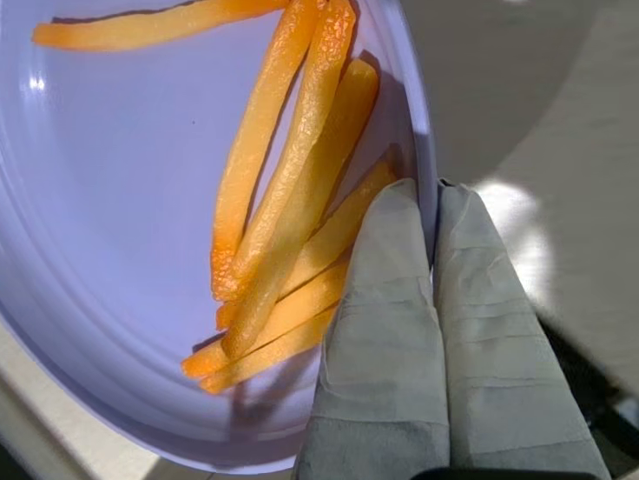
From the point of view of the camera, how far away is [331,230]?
14.9 cm

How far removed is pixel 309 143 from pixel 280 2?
0.135 feet

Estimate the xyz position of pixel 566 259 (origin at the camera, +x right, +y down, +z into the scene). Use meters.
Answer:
(0.085, 0.007, 0.186)

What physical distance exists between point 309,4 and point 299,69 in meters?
0.016

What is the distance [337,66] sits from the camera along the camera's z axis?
0.455 ft

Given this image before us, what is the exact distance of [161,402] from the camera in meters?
0.195

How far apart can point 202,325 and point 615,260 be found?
0.455 feet

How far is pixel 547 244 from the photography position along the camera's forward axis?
187 millimetres

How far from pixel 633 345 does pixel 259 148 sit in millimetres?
143

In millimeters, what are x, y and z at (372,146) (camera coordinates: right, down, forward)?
(13, -24, 140)

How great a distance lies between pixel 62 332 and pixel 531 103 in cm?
18.0

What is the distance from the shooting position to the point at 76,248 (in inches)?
8.22

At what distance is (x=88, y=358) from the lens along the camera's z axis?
0.677ft

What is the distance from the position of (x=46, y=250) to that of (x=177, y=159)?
0.067 metres

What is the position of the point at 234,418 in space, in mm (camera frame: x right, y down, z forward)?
(-26, 56, 180)

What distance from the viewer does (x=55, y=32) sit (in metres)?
0.189

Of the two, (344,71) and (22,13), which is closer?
(344,71)

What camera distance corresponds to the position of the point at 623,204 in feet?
0.557

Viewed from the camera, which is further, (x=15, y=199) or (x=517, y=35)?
(x=15, y=199)

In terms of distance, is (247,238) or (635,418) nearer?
(247,238)

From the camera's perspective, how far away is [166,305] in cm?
19.8
